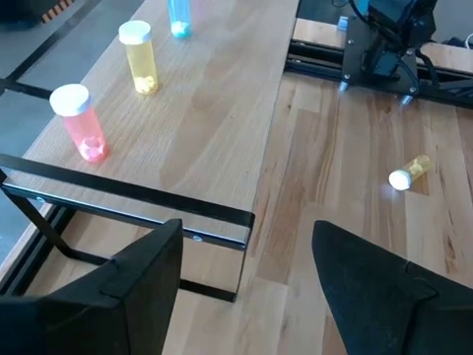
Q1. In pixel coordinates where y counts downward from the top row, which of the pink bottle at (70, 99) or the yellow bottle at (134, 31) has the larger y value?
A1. The pink bottle.

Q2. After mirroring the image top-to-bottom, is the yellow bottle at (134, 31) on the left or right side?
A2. Left.

